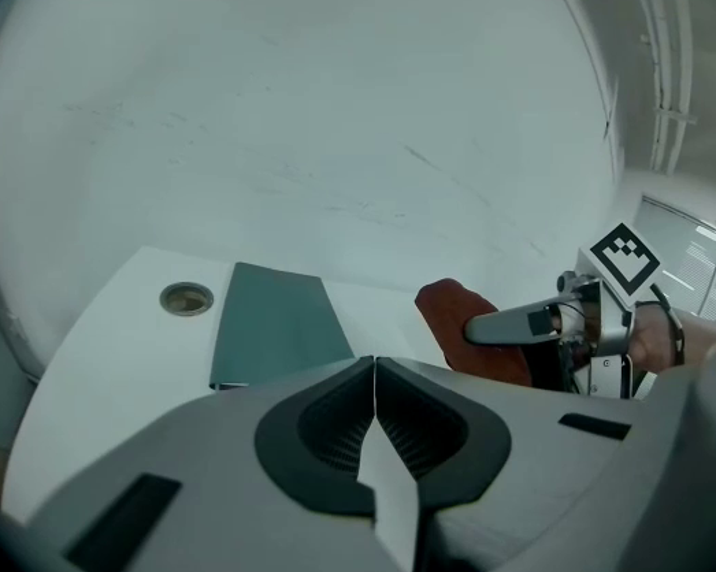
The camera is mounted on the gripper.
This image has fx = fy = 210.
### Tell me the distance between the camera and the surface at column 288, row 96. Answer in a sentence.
From where the picture was taken, the surface at column 288, row 96 is about 0.252 m away.

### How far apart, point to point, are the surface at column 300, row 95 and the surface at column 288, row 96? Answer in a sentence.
The surface at column 288, row 96 lies at a distance from the surface at column 300, row 95 of about 0.021 m.

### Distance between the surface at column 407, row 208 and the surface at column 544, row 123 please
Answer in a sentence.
The distance of the surface at column 407, row 208 from the surface at column 544, row 123 is about 0.660 m.

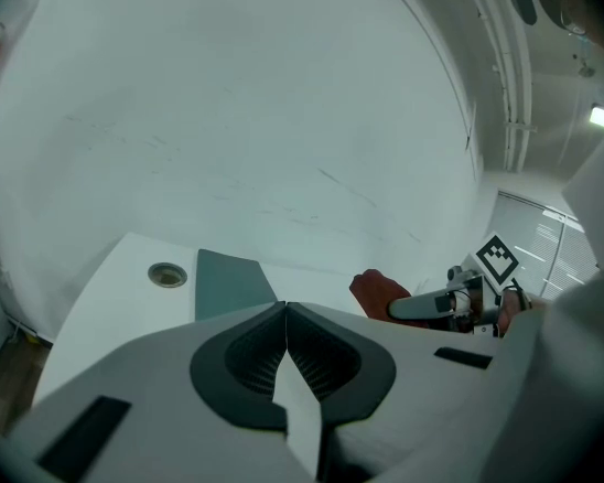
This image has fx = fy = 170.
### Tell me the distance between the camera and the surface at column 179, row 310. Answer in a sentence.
From where the picture was taken, the surface at column 179, row 310 is about 0.206 m away.

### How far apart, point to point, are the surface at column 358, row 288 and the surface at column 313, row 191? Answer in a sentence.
The surface at column 313, row 191 lies at a distance from the surface at column 358, row 288 of about 0.335 m.

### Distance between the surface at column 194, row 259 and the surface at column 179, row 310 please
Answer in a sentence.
The distance of the surface at column 194, row 259 from the surface at column 179, row 310 is about 0.153 m.

